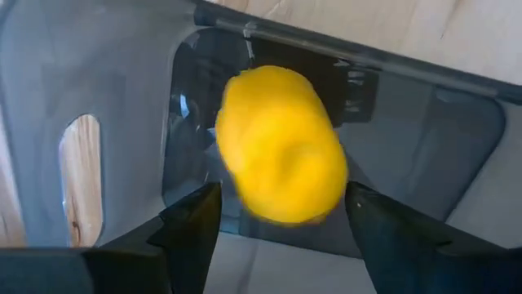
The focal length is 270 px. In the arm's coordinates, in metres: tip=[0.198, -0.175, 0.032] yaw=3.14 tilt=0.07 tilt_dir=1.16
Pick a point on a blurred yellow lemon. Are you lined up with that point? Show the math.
Blurred yellow lemon: pixel (281, 143)
Where the gripper would land: (287, 195)
Gap right in the image ≈ -0.003 m
Gap up in the image ≈ 0.026 m
Image right, in the arm's axes = (cos(yaw), sin(yaw)) = (cos(3.14), sin(3.14)) = (-1.000, 0.002)
Image up, in the arm's axes = (-sin(yaw), cos(yaw)) = (-0.002, -1.000)
Move = gap right × image right + gap up × image up = -0.003 × (-1.000, 0.002) + 0.026 × (-0.002, -1.000) = (0.003, -0.026) m
Target = tip + move = (0.198, -0.175) + (0.003, -0.026) = (0.201, -0.201) m
Distance to move = √(0.003² + (-0.026)²) = 0.026 m
Lined up (within 0.02 m)? 0.026 ≥ 0.02, so no
